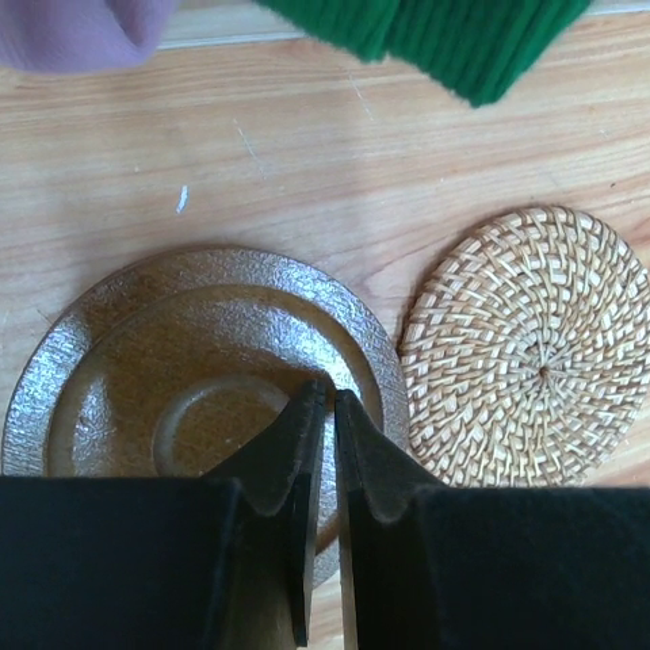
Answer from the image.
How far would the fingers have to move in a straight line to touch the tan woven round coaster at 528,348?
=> I'd put it at 7.8 centimetres.
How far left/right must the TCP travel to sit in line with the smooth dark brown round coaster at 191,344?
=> That's 3.5 centimetres to the left.
